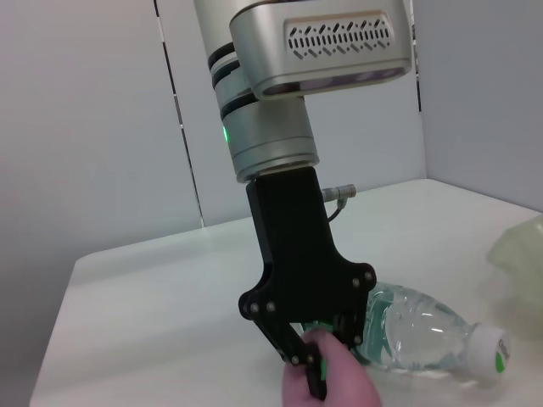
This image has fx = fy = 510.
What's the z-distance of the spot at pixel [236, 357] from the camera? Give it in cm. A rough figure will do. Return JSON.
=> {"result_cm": 44}
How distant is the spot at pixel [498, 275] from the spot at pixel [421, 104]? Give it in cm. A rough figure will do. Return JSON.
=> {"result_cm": 43}
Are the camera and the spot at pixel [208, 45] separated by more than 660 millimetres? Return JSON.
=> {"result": false}
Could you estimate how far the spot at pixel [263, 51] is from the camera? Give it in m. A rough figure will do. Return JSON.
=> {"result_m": 0.25}
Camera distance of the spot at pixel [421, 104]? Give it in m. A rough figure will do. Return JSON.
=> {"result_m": 0.87}
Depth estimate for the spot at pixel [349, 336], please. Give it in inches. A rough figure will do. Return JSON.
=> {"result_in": 12}
